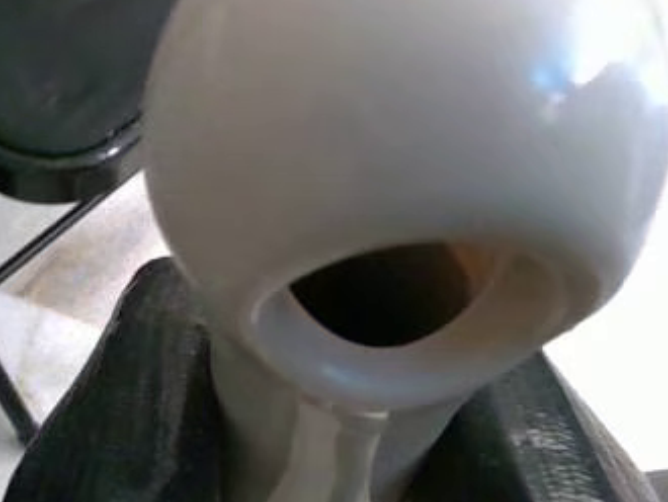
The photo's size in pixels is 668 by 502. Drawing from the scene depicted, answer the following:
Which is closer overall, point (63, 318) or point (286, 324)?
point (286, 324)

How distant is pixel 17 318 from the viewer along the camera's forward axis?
2.824 ft

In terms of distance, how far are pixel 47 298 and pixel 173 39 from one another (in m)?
0.880

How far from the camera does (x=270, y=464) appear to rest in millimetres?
73

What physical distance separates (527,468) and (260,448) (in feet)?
0.073

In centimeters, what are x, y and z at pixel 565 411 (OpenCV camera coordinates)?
(1.9, 1.3, 6.9)

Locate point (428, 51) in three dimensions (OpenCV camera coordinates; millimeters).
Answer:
(6, -13, 54)

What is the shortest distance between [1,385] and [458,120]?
76.8cm

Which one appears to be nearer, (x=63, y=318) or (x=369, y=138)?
(x=369, y=138)

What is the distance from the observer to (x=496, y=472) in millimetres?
64

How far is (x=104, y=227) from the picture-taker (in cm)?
95.0

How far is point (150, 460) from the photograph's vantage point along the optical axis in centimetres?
6.1

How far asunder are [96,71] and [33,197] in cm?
10.1

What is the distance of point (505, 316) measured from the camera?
61 millimetres

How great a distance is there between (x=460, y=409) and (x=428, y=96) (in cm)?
2.9

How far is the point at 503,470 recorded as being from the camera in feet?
0.210

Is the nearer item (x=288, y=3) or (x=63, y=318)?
(x=288, y=3)

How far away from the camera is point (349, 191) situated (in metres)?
0.057

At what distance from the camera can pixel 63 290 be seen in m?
0.893

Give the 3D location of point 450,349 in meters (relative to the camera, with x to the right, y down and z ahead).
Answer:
(0.008, 0.007, 0.062)
